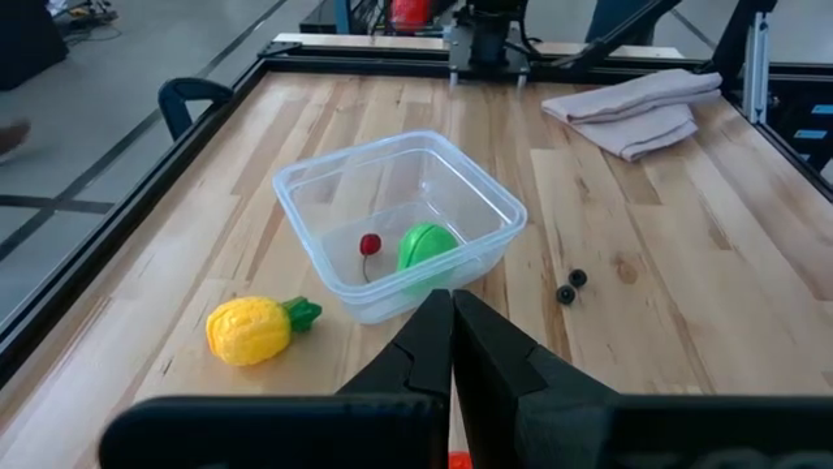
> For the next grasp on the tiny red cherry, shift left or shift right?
left
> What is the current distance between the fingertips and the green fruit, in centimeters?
23.1
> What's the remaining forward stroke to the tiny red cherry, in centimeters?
26.4
